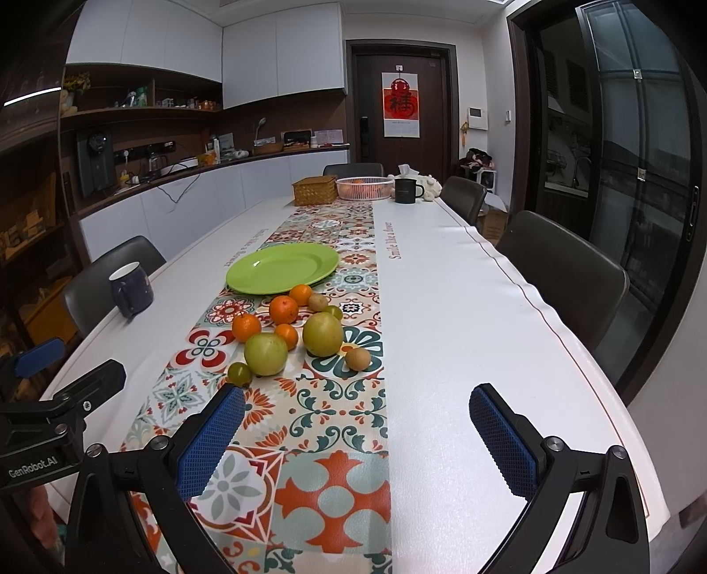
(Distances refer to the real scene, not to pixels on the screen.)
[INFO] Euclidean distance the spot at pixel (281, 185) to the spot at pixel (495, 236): 1.8 metres
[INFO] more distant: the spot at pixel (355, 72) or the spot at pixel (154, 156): the spot at pixel (355, 72)
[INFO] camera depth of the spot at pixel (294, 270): 0.5 metres
